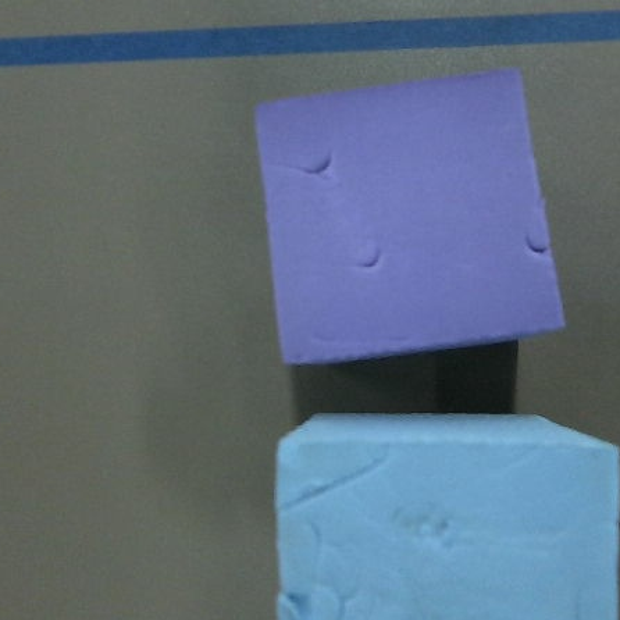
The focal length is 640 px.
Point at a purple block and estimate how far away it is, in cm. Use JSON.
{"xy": [406, 232], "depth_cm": 14.1}
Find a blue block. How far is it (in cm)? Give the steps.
Pixel: (446, 512)
Edges: (277, 518), (619, 518)
Size in the image = 619 − 277 = 342 px
True size ≈ 6.4 cm
Distance from the camera = focal length × true size / size in the image = 640 × 6.4 / 342 = 12.0 cm
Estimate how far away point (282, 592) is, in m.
0.121
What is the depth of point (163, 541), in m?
0.194
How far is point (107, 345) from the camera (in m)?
0.202
